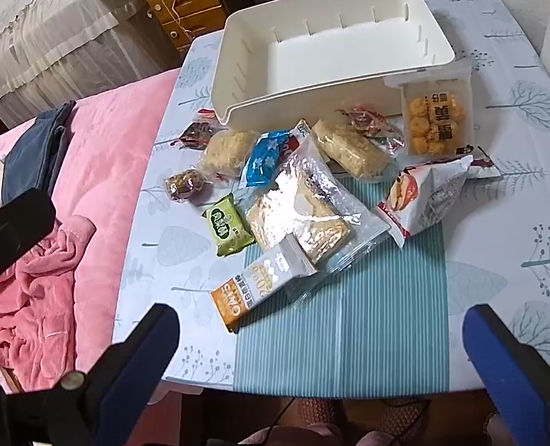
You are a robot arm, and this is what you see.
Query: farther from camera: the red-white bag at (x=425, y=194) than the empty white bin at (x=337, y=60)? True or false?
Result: false
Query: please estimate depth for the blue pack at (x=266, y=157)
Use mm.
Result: about 410 millimeters
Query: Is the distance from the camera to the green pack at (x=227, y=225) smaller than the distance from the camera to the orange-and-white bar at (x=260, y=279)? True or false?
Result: false
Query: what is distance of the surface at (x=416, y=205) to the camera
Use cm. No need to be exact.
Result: about 31 centimeters
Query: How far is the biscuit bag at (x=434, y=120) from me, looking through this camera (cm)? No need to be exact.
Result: about 35 centimeters
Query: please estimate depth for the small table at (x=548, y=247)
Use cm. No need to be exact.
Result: about 30 centimeters
